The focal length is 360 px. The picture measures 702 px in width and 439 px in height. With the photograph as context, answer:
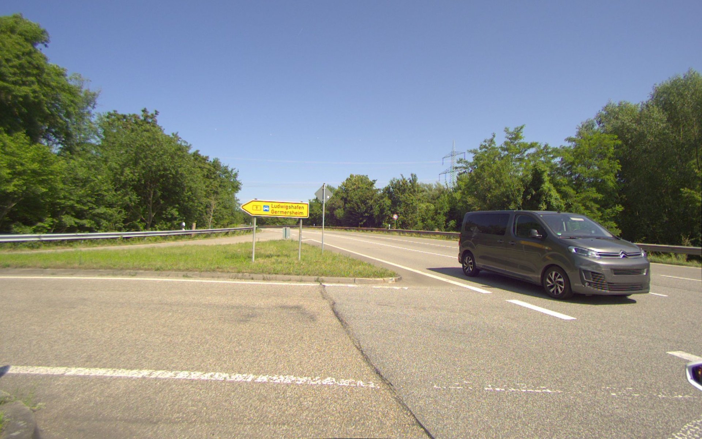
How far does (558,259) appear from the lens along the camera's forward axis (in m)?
7.69

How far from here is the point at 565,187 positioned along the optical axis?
96.8 ft

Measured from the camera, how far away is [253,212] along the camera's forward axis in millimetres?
11951

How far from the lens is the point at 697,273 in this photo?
447 inches

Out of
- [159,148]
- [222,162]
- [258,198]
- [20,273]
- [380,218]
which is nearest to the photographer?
[20,273]

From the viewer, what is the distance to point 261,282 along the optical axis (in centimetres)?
842

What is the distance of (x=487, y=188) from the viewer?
34698 millimetres

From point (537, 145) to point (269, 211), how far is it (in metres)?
37.1

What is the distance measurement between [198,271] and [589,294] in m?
9.22

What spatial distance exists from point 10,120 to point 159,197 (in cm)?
1093

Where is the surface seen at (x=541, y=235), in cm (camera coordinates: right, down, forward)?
(429, 29, 821)

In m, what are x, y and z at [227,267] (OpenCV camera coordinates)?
(-3.36, 1.16, 9.56)

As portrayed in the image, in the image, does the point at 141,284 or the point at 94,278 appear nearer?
the point at 141,284

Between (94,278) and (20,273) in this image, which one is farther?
(20,273)

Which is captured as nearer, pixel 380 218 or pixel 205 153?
pixel 380 218

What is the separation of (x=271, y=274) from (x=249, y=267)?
0.95 meters

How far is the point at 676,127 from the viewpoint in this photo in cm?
3056

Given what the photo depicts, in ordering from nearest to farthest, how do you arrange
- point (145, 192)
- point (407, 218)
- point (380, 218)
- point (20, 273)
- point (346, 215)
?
point (20, 273)
point (145, 192)
point (407, 218)
point (380, 218)
point (346, 215)

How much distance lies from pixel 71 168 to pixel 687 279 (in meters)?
33.7

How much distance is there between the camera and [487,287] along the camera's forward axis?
27.6 feet

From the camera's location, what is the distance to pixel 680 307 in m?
6.69

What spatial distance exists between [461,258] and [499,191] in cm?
2212

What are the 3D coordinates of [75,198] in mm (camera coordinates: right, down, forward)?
(-19250, -1547, 24861)
